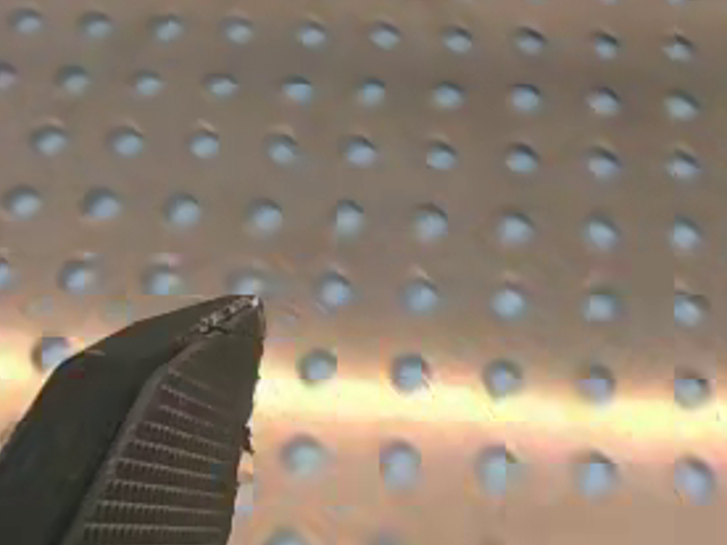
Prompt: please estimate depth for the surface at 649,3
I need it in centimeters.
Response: 24.1 centimeters

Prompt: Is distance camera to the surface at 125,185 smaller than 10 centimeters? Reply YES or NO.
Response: NO

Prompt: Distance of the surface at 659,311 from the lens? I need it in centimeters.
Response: 20.1 centimeters

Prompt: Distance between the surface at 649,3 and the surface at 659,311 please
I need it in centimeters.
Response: 8.4 centimeters

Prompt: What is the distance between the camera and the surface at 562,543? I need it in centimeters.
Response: 18.1 centimeters

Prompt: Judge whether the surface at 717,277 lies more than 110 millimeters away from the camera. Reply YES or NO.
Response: YES

